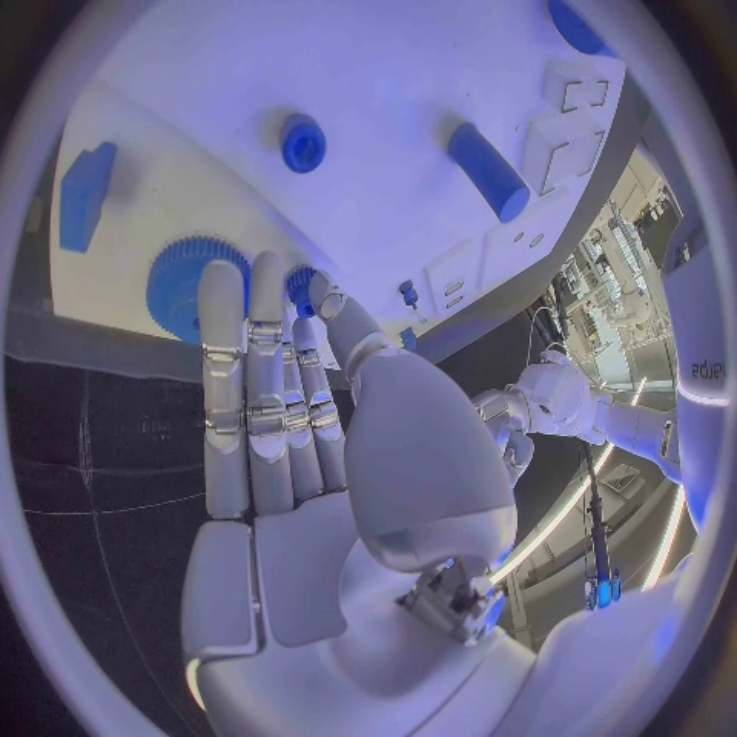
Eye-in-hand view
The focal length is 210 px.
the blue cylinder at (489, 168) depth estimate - 0.056 m
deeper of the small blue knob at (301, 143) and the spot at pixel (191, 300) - the spot at pixel (191, 300)
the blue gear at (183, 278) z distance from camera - 0.068 m
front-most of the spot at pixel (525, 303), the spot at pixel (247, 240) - the spot at pixel (247, 240)
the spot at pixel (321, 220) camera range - 0.085 m
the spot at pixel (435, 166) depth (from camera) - 0.077 m
